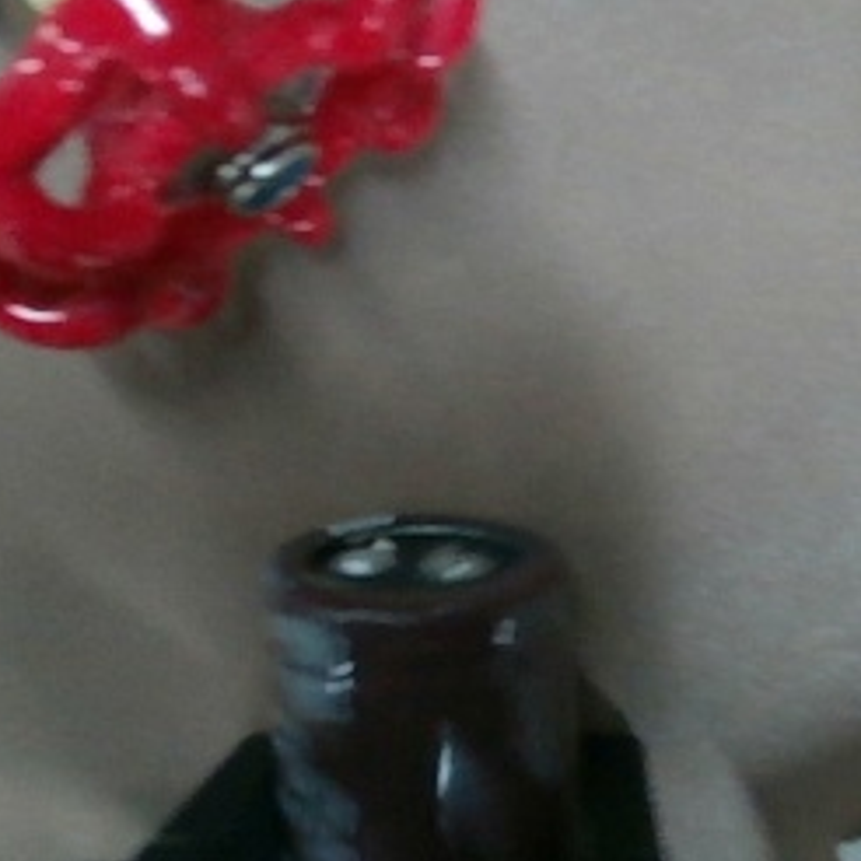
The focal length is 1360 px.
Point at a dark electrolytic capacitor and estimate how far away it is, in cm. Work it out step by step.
Location: (421, 642)
Edges: (292, 849), (564, 837)
Apparent span = sqrt((564 - 292)^2 + (849 - 837)^2) = 272 px
True span ≈ 2.6 cm
Depth = focal length * true span / apparent span = 1360 * 2.6 / 272 = 13.0 cm
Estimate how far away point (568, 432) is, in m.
0.148
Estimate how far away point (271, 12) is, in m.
0.100
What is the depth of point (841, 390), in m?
0.149
